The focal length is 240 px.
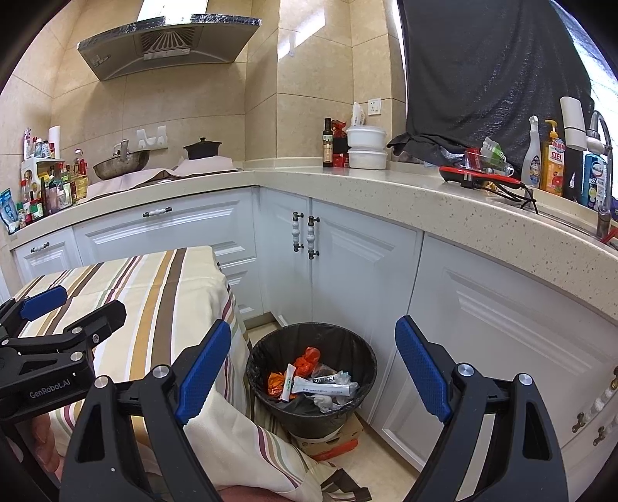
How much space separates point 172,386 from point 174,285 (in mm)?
398

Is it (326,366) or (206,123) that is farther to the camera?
(206,123)

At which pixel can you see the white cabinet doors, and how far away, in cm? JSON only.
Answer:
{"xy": [348, 278], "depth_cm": 55.1}

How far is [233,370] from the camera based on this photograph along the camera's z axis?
13.44 inches

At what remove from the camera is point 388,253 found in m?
0.427

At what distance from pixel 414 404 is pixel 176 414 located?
0.538 m

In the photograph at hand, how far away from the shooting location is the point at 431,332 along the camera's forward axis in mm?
366

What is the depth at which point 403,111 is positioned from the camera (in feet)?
2.999

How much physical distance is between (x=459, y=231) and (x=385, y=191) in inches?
5.46

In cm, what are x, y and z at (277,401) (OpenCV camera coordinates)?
(-7.2, 29.1, 42.3)

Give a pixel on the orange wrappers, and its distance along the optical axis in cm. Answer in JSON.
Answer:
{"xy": [307, 357], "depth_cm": 51.0}

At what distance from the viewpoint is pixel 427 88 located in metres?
0.762

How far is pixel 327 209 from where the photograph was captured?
0.556m

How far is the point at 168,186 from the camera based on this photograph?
27.72 inches

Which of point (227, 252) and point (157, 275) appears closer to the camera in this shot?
point (157, 275)

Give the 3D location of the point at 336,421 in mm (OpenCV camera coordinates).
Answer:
(49, 330, 403)

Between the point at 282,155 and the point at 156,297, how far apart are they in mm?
831

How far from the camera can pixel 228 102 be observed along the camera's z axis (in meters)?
1.148

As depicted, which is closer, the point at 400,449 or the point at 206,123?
the point at 400,449

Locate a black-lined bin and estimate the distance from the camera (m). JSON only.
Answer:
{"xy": [270, 348], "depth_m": 0.526}

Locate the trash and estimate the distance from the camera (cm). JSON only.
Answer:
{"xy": [317, 380], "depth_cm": 50.0}
